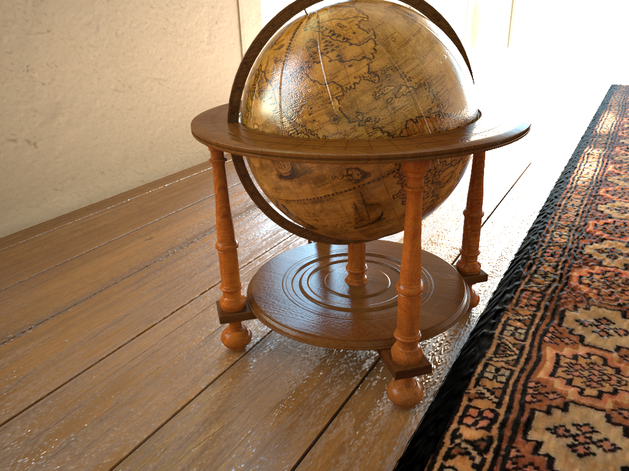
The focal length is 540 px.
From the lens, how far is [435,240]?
3.39m

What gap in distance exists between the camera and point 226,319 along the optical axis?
2.26 m

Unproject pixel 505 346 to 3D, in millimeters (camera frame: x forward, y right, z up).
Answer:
(2301, 808, -422)

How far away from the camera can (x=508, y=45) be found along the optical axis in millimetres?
15698

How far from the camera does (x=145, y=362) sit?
91.4 inches

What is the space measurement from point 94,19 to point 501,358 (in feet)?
11.8

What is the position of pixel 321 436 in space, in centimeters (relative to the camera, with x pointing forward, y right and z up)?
(189, 2, -66)

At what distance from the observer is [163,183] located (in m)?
4.64

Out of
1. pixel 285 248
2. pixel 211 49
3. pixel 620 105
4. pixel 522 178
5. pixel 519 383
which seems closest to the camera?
pixel 519 383

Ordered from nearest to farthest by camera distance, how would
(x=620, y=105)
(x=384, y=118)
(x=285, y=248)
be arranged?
(x=384, y=118) < (x=285, y=248) < (x=620, y=105)

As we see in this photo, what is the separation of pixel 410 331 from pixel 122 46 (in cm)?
347

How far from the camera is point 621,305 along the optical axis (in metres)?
2.57

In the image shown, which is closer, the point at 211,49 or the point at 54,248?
the point at 54,248

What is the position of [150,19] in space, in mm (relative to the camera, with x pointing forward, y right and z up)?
(4384, -1318, 1831)

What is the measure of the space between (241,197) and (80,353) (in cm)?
211

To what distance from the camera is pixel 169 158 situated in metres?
4.85

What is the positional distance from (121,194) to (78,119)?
2.23 ft

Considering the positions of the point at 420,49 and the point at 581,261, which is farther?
the point at 581,261

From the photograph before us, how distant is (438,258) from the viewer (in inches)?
103

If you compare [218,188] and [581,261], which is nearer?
[218,188]

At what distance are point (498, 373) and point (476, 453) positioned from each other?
46 centimetres

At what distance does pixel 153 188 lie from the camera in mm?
4527

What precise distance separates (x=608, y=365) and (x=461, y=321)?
2.04 feet
